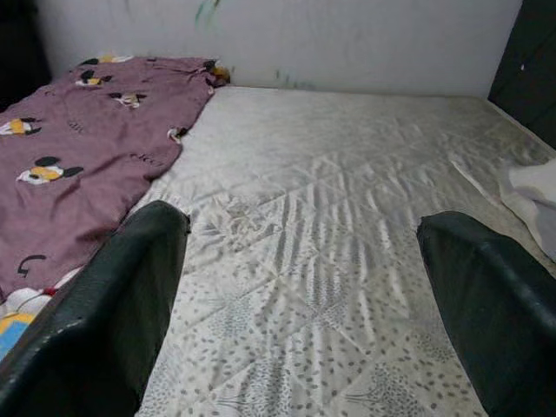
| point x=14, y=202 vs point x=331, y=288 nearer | point x=331, y=288 |
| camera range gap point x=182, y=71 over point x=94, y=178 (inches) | 23 |
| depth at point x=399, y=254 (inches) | 26 |
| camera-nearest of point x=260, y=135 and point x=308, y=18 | point x=260, y=135 |
